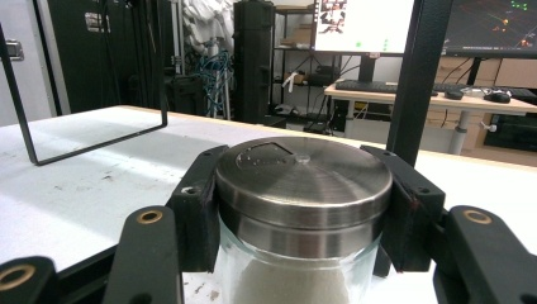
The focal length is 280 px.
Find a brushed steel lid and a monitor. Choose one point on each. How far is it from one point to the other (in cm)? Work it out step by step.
Brushed steel lid: at (304, 186), depth: about 7.2 cm
Monitor: at (493, 24), depth: about 121.8 cm
Difference across the image: about 114.6 cm
Depth difference = 121.8 - 7.2 = 114.6 cm
Straight-line distance = sqrt(difference across the image^2 + depth difference^2) = sqrt(114.6^2 + 114.6^2) = 162.1 cm
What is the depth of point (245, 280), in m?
0.078
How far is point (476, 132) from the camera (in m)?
2.071
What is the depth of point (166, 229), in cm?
6.1
